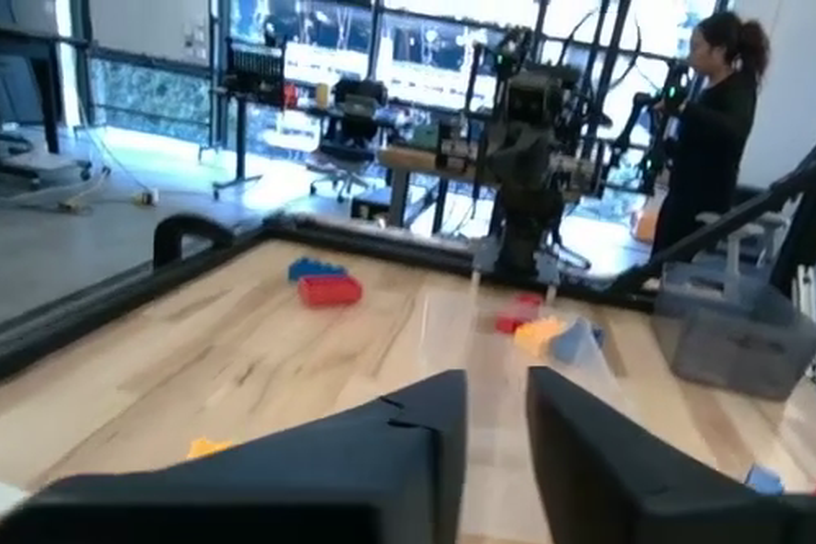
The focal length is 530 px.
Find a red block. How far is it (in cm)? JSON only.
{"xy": [327, 291], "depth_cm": 59.5}
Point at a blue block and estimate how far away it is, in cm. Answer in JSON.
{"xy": [308, 267], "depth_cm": 65.5}
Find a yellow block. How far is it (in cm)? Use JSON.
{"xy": [533, 335], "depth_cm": 58.7}
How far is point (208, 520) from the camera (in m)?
0.035
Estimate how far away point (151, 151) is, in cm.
460.0
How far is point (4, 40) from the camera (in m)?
3.345
